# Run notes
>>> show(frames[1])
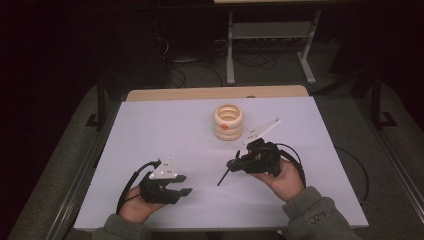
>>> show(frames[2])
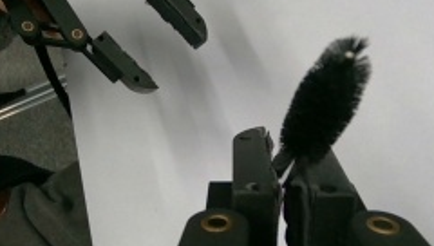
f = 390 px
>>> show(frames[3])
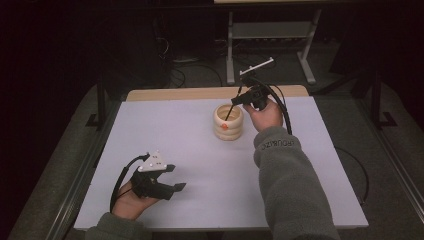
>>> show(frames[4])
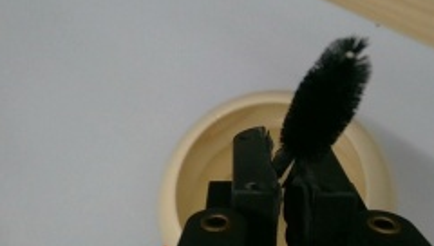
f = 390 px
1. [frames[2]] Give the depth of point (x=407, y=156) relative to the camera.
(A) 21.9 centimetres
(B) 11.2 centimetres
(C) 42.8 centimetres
A
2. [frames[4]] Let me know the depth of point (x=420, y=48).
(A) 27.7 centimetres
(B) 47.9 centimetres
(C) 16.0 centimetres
A
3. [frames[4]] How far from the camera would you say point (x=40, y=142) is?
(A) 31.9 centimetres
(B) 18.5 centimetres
A
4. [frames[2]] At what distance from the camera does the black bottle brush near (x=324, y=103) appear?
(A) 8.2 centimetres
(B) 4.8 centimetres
A
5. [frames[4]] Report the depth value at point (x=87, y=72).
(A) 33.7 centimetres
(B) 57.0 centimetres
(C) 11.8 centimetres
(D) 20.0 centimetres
A
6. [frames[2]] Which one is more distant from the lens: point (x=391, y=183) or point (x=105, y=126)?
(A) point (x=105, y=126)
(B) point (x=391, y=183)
A
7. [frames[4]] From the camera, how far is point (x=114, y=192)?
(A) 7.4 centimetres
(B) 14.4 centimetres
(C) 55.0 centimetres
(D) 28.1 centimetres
D
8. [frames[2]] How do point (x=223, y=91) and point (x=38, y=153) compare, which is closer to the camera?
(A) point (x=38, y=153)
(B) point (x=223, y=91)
B
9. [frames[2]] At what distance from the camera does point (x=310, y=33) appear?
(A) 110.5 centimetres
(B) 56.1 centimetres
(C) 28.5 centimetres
C
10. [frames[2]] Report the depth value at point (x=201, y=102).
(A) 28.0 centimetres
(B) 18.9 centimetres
A
